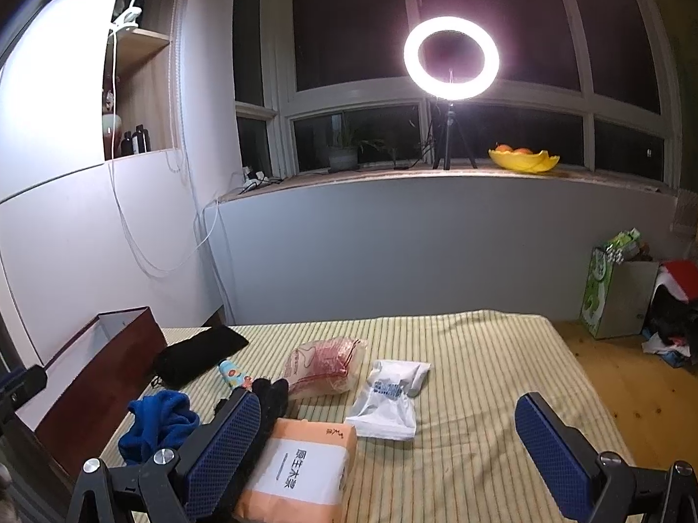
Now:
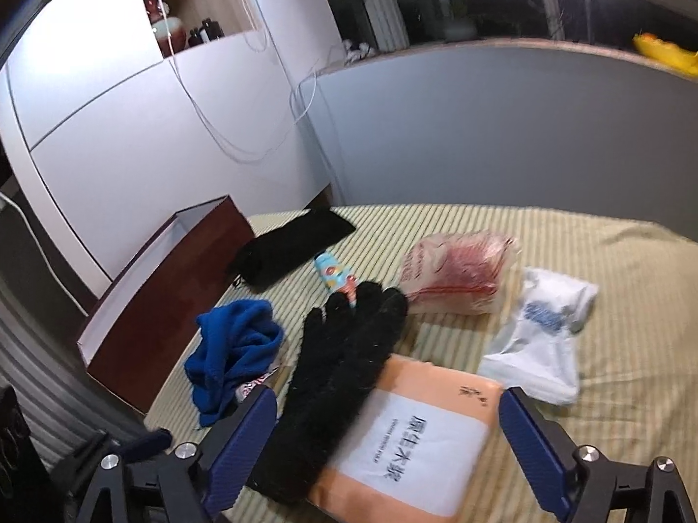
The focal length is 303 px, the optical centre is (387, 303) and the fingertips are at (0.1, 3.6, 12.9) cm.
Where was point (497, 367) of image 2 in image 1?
[355, 423]
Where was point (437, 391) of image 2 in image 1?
[311, 434]
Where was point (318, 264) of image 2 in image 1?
[222, 369]
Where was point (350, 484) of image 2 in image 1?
[262, 496]
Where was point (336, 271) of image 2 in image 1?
[236, 373]
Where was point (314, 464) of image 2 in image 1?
[236, 483]
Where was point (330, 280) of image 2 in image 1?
[232, 380]
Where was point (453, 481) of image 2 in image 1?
[330, 482]
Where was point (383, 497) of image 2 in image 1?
[285, 499]
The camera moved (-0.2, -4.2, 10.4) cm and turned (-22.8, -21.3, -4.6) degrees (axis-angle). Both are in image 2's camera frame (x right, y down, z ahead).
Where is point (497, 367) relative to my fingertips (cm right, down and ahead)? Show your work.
Match in image 1: (355, 423)
Lens distortion: too large to triangulate
Depth ~ 19.9 cm
Right of the camera ~ 7.7 cm
Down from the camera ~ 4.5 cm
Offset = (right, down, depth) - fingertips = (7.7, 4.5, 19.9) - (0.1, 3.6, 12.9) = (7.6, 0.9, 7.0) cm
Between the fingers? no
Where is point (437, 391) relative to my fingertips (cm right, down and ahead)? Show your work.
Match in image 1: (311, 434)
Lens distortion: too large to triangulate
Depth ~ 16.4 cm
Right of the camera ~ 2.8 cm
Down from the camera ~ 5.0 cm
Offset = (right, down, depth) - fingertips = (2.8, 5.0, 16.4) - (0.1, 3.6, 12.9) = (2.7, 1.4, 3.5) cm
Between the fingers? no
